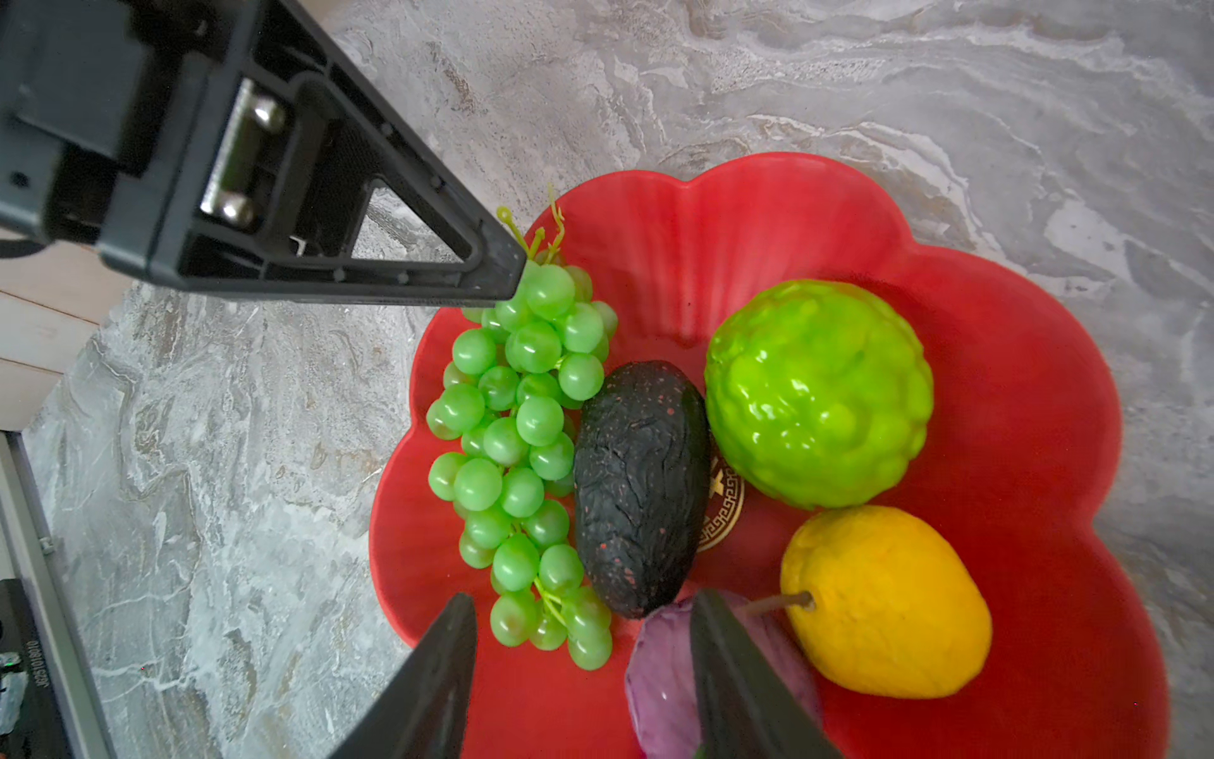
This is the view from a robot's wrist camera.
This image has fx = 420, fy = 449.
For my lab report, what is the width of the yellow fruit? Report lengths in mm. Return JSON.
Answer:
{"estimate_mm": 48}
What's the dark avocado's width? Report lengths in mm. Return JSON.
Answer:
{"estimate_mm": 47}
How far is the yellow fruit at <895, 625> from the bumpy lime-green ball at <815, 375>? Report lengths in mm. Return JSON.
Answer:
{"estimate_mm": 63}
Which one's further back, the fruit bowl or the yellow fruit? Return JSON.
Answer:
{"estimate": "fruit bowl"}
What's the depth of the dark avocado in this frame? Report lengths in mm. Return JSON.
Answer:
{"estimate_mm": 149}
